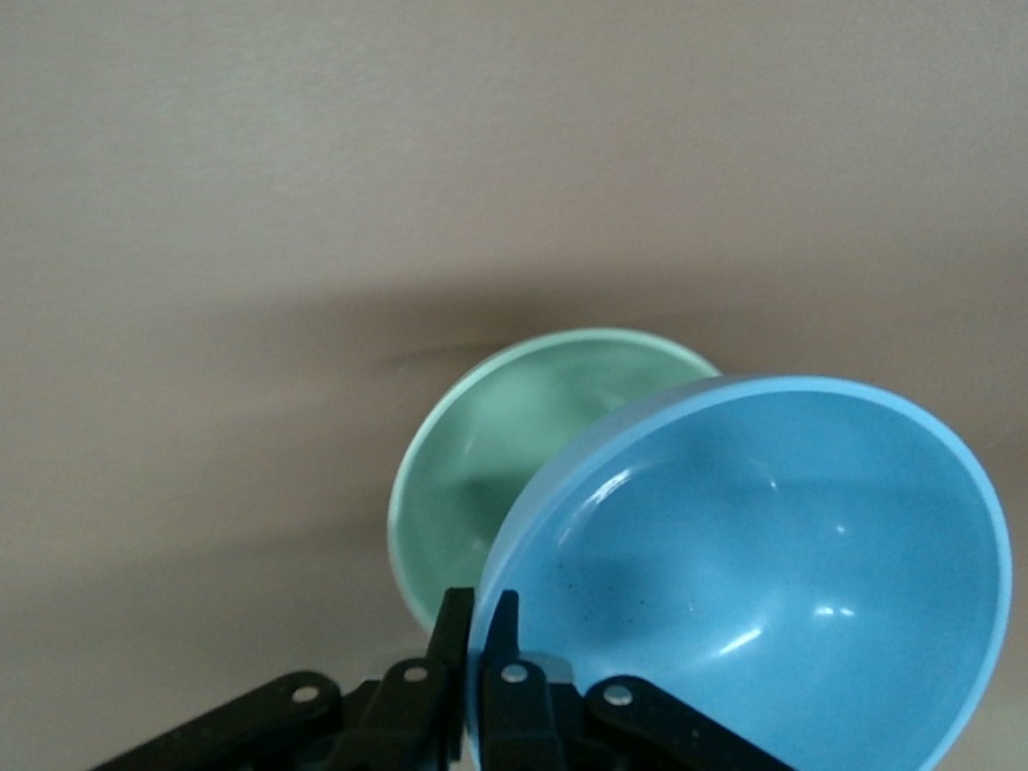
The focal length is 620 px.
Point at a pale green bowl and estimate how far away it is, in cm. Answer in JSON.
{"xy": [500, 466], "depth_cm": 25.4}
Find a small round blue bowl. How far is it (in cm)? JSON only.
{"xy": [755, 562], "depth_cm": 18.3}
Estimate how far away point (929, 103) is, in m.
0.259
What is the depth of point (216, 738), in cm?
9.7
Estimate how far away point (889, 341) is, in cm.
28.8
